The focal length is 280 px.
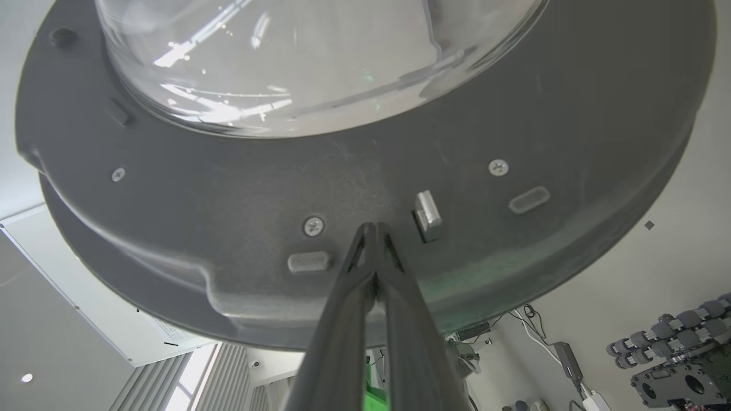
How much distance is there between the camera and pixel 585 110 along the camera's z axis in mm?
141

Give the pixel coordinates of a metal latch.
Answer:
(428,216)

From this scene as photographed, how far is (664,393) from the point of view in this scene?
22.61 inches

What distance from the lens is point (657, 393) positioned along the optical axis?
0.591 metres
